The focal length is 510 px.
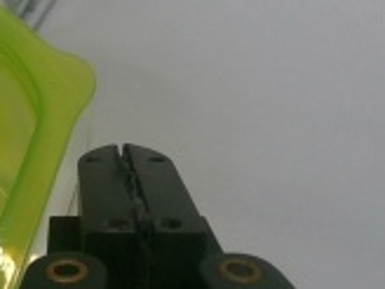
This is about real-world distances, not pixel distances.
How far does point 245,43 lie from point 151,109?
0.160ft

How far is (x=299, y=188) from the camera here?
18.1 centimetres

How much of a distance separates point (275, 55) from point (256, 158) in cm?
4.7

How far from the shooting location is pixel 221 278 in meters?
0.072

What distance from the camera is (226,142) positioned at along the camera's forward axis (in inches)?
7.31

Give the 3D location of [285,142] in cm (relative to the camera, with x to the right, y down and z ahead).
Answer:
(3.1, -0.1, 18.9)

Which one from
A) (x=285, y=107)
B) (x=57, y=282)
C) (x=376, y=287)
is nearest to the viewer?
(x=57, y=282)

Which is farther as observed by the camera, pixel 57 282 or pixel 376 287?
pixel 376 287

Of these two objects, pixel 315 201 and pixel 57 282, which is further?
pixel 315 201

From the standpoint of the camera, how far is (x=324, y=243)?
173mm

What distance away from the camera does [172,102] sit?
0.191 metres

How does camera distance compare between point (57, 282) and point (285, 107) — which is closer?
point (57, 282)

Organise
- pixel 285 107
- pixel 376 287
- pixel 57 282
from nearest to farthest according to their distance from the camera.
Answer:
pixel 57 282 → pixel 376 287 → pixel 285 107

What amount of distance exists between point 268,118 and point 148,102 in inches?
1.69

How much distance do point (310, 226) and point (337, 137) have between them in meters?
0.036

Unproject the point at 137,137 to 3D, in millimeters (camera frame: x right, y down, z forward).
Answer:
(-20, -2, 182)

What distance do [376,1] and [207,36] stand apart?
0.072 metres

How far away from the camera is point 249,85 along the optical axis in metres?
0.200

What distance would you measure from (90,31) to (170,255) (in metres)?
0.144

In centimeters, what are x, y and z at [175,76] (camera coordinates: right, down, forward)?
(-0.7, -2.6, 19.7)

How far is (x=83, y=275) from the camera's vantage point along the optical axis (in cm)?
6.9

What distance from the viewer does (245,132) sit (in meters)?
0.188

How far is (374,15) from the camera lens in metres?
0.225
